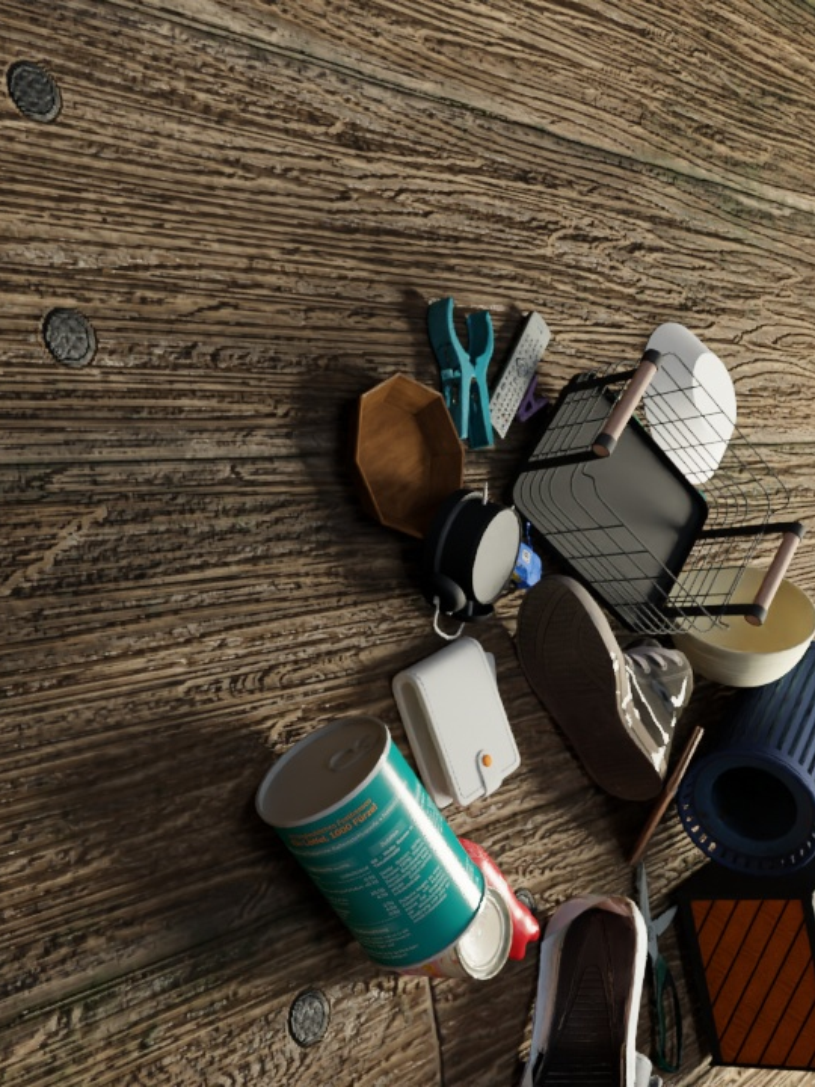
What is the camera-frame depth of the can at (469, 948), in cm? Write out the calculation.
Opposite edges: (404, 974), (496, 890)
Physical size across the view ≈ 9.0 cm
Apparent size = √((496 − 404)² + (974 − 890)²) = 125 px
Focal length ≈ 1380 px
Distance = focal length × physical size ÷ apparent size = 1380 × 9.0 ÷ 125 = 99.4 cm
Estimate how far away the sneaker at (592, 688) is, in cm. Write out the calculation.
Opposite edges: (514, 634), (672, 742)
Physical size across the view ≈ 16.9 cm
Apparent size = √((672 − 514)² + (742 − 634)²) = 191 px
Distance = focal length × physical size ÷ apparent size = 1380 × 16.9 ÷ 191 = 122.1 cm
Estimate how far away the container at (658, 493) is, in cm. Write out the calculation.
Opposite edges: (582, 373), (727, 625)
Physical size across the view ≈ 25.7 cm
Apparent size = √((727 − 582)² + (625 − 373)²) = 291 px
Distance = focal length × physical size ÷ apparent size = 1380 × 25.7 ÷ 291 = 121.9 cm
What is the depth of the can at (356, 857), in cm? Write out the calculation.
Opposite edges: (298, 741), (454, 941)
Physical size across the view ≈ 17.3 cm
Apparent size = √((454 − 298)² + (941 − 741)²) = 254 px
Distance = focal length × physical size ÷ apparent size = 1380 × 17.3 ÷ 254 = 94.0 cm
